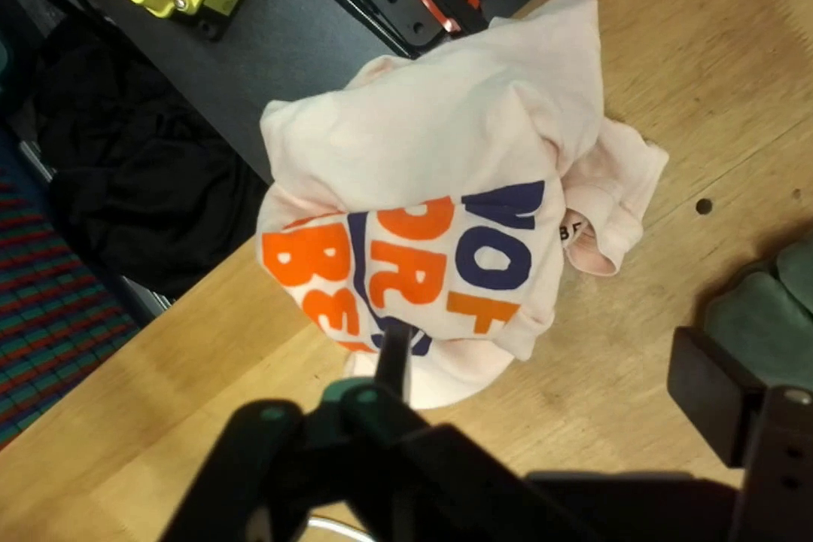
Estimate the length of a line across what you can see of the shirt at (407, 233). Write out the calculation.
Real span ~ 20.7 cm
Edges: (281, 286), (641, 136)
Span in pixels = sqrt((641 - 281)**2 + (286 - 136)**2) = 390 px
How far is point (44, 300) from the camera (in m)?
1.06
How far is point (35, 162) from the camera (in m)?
1.27
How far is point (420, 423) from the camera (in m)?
0.11
